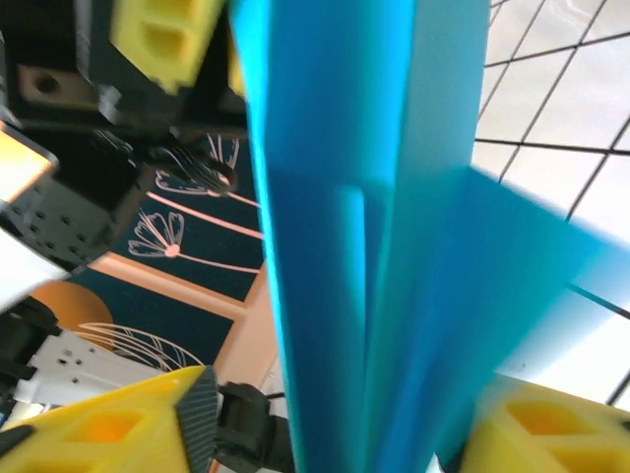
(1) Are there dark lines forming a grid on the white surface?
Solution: Yes, dark lines cross the white surface in a grid.
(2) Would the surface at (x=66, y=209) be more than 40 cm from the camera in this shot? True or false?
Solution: False.
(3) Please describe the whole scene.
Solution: A bright blue folded sheet fills the middle of the view, with yellow gripper parts near the edges. To the right is a white surface with dark grid lines. On the left are black and white mechanical parts and a dark panel with line-drawn flower shapes.
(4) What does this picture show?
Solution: It shows a close-up of a folded blue sheet in front of a robot gripper with yellow fingers, above a white surface with a dark grid.
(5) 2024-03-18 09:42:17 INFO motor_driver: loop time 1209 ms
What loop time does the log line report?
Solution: The log line reports a loop time of 1209 ms.
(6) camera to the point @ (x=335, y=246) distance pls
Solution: Around 5.9 cm.
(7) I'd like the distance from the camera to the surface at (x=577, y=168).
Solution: Around 30.6 cm.
